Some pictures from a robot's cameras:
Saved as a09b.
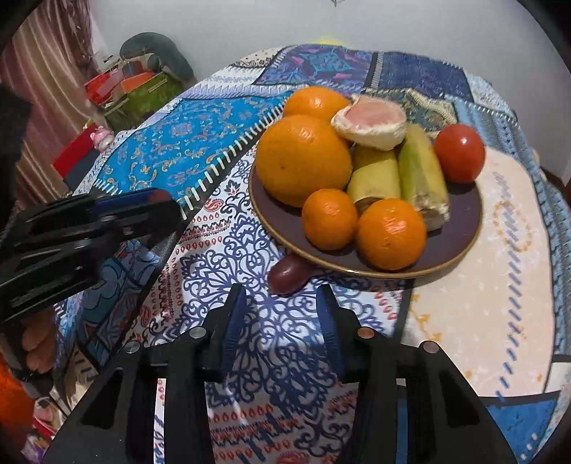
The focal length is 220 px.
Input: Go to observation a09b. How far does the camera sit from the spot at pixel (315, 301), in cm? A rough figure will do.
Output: 13
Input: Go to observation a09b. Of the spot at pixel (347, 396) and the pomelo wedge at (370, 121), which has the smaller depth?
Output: spot at pixel (347, 396)
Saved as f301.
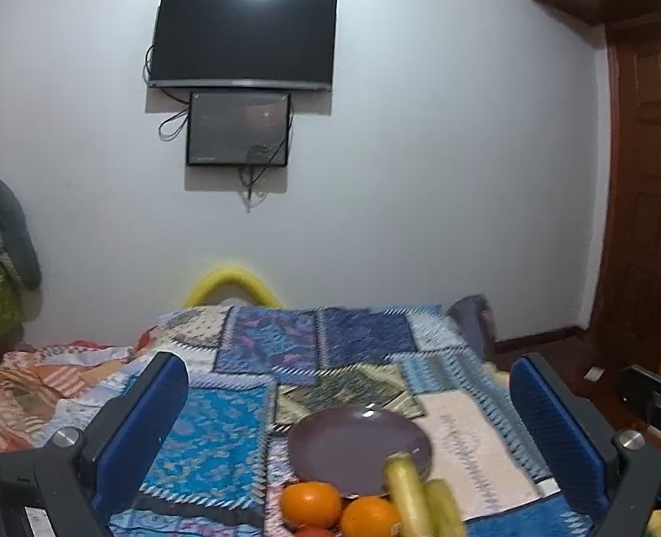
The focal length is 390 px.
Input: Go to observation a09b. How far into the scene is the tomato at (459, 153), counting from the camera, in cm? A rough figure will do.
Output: 12
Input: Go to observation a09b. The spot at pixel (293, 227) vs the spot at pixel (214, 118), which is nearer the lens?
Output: spot at pixel (293, 227)
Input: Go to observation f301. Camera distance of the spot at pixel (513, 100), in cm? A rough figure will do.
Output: 167
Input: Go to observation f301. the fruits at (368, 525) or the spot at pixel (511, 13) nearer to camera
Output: fruits at (368, 525)
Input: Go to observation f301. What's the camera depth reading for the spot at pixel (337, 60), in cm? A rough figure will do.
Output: 145
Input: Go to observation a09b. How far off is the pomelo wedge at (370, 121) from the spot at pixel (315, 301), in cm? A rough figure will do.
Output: 12
